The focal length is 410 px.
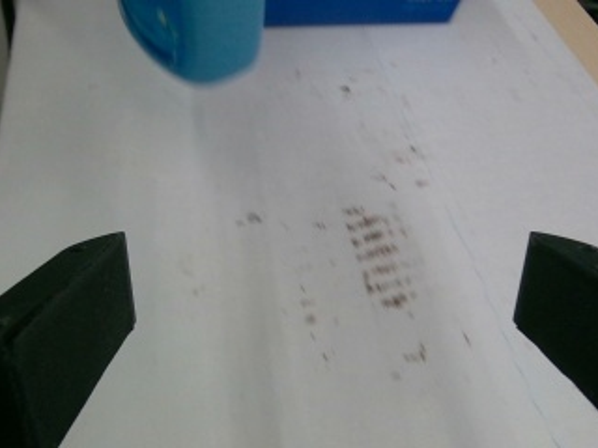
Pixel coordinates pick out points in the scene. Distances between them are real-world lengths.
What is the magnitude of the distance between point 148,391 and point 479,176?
0.267 metres

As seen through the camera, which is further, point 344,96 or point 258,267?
point 344,96

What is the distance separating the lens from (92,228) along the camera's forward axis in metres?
0.246

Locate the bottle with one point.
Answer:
[195, 30]

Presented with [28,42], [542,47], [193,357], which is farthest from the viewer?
[542,47]

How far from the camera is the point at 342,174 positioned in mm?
293

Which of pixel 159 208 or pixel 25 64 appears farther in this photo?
pixel 25 64

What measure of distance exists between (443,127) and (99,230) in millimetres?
266

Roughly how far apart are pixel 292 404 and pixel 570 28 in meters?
0.461

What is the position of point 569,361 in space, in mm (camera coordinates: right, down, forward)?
(55, 28, 83)

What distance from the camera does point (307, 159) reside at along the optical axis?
294 mm

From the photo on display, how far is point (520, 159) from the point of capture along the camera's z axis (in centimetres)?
32.5

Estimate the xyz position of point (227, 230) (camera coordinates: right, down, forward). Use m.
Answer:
(-0.046, 0.004, 0.258)

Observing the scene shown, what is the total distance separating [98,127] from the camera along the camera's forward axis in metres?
0.283

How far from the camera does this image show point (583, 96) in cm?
37.4

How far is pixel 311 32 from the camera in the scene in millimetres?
364

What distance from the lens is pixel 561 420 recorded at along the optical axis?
0.232 metres

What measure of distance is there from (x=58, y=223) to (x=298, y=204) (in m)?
0.151
